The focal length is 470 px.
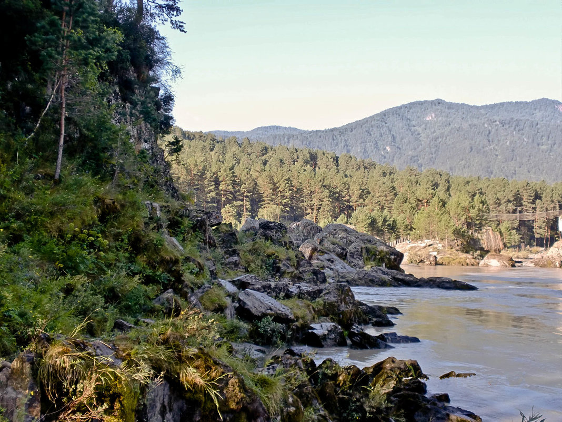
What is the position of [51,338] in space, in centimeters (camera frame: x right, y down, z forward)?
(-242, 135, 498)

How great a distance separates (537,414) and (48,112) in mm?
13004

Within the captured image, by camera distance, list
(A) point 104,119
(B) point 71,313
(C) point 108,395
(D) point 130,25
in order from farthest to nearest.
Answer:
(D) point 130,25 → (A) point 104,119 → (B) point 71,313 → (C) point 108,395

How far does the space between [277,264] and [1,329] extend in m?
17.4

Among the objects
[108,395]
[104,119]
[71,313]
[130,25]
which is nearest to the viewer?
[108,395]

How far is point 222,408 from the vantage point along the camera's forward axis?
539cm

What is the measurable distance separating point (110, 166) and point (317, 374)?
26.6 feet

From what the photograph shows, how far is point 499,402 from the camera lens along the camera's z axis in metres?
8.81

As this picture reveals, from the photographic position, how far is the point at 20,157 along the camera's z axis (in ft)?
34.3

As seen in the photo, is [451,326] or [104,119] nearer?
[104,119]

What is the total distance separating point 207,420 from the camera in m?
5.32

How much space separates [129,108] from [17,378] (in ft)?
54.7

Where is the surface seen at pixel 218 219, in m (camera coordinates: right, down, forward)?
(-2.78, 0.40, 20.97)

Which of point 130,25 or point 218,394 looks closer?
point 218,394

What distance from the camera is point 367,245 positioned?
1794 inches

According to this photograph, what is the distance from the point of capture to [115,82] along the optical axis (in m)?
19.4

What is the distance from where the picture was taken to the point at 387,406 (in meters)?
7.56

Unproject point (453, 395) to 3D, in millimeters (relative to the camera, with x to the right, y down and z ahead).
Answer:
(3336, 3565, 9117)

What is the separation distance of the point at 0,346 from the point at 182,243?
30.0 feet

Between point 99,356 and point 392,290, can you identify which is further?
point 392,290

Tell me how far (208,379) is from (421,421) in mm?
3723

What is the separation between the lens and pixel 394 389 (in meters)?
8.22

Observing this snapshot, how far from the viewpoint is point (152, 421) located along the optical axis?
4.96 meters
